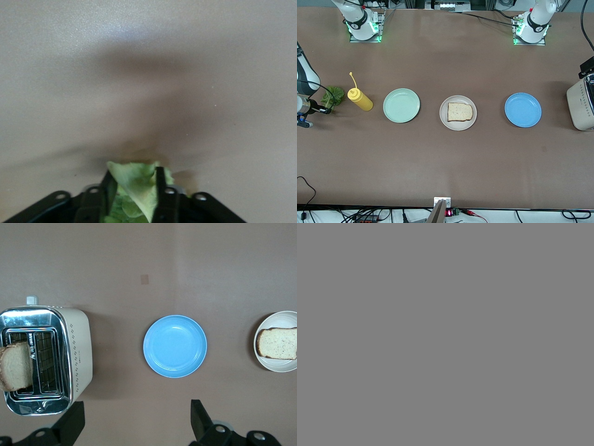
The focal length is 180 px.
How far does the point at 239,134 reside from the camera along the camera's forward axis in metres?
0.169

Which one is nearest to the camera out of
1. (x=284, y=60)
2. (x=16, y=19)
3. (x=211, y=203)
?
(x=211, y=203)

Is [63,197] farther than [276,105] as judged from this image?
No

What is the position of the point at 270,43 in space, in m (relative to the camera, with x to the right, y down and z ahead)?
(0.096, -0.054, 0.141)

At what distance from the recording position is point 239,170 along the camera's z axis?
184 millimetres

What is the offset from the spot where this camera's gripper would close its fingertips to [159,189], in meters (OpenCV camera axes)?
(0.018, -0.007, -0.042)

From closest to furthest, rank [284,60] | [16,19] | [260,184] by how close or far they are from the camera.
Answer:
[16,19]
[284,60]
[260,184]

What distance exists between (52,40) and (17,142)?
0.096 m

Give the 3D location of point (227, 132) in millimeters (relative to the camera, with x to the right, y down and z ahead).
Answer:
(72, 19, 167)

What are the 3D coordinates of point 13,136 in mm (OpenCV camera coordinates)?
(-119, 21, 155)

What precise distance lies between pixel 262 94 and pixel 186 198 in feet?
0.363

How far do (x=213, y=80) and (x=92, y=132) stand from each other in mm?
113

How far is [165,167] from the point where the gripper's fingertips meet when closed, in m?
0.029

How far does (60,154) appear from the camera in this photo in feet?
0.540

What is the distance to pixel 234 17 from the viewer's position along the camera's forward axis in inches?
5.23

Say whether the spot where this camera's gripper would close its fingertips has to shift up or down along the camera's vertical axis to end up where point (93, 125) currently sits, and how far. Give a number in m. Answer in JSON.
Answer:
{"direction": "up", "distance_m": 0.048}

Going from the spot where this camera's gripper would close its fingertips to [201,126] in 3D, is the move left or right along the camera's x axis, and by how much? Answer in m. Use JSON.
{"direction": "right", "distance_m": 0.058}

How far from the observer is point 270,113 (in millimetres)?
163

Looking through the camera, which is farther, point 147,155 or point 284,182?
point 284,182

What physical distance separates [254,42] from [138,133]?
120 mm

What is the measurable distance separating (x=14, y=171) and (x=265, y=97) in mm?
240

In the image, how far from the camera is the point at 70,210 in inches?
4.15

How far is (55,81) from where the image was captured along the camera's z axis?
0.141 m

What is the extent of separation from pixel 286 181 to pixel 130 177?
0.173 metres

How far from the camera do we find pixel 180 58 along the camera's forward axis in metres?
0.141

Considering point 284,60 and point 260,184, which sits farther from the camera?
point 260,184

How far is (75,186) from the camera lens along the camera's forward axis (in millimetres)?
178
